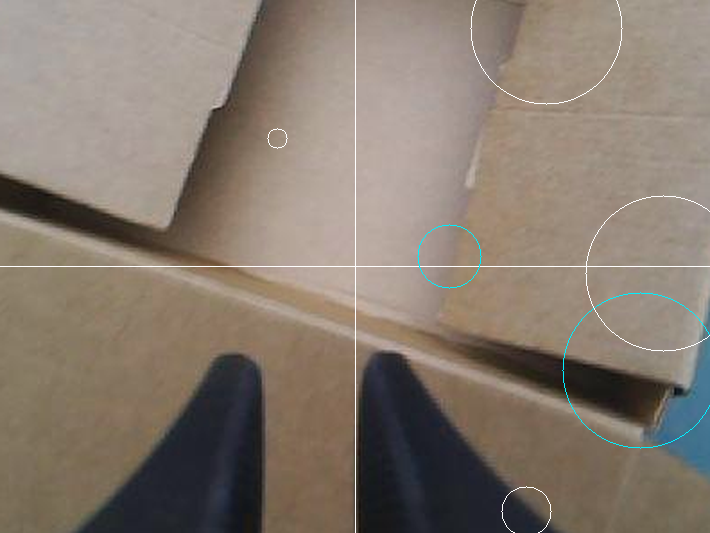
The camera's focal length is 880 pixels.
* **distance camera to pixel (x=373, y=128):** 43cm.
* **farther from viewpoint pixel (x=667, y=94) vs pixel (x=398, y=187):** Pixel (x=398, y=187).
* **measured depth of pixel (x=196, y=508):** 8cm.
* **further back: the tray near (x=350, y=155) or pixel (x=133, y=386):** The tray near (x=350, y=155).
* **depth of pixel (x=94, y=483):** 30cm.
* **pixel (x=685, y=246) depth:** 29cm.
